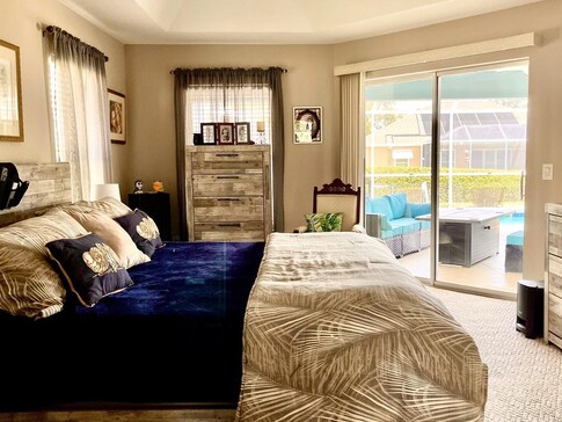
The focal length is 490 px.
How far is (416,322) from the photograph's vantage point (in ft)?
6.09

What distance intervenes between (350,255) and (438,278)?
276cm

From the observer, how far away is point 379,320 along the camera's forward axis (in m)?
1.87

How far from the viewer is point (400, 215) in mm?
5498

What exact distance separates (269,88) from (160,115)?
4.38 feet

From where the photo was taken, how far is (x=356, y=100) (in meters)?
5.56

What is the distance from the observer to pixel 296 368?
1812 mm

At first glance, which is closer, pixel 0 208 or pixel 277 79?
pixel 0 208

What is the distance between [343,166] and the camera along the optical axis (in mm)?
5690

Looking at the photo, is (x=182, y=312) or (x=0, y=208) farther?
(x=0, y=208)

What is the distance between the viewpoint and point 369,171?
18.7ft

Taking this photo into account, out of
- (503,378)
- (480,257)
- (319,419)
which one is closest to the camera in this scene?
(319,419)

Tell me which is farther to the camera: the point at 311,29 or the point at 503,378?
the point at 311,29

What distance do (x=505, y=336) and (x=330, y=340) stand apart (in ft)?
7.92

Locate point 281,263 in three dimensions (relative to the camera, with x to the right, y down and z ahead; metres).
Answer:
(0.00, 0.29, 2.65)

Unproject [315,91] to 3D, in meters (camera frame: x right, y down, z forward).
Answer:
(0.42, -1.43, 5.79)

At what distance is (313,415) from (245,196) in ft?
12.2

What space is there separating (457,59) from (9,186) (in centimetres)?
405

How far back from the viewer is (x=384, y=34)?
5.30 meters

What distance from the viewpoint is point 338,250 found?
2.94 metres

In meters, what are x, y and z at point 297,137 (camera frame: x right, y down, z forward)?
(0.20, -0.89, 5.85)

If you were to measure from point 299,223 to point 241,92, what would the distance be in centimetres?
172

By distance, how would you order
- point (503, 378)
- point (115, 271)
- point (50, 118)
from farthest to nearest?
point (50, 118), point (503, 378), point (115, 271)
